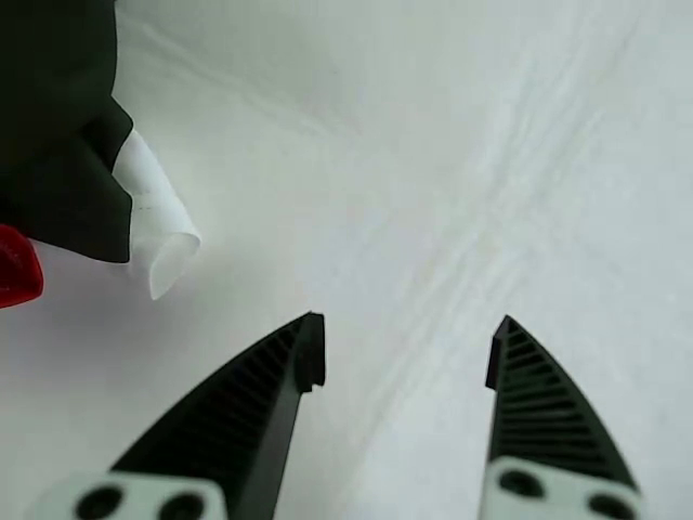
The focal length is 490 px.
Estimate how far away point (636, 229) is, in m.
0.20
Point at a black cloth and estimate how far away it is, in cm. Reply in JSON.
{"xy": [54, 120], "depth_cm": 15.8}
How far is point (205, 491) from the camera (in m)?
0.07
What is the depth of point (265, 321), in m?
0.22
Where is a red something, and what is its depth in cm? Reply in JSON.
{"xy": [16, 265], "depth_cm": 19.2}
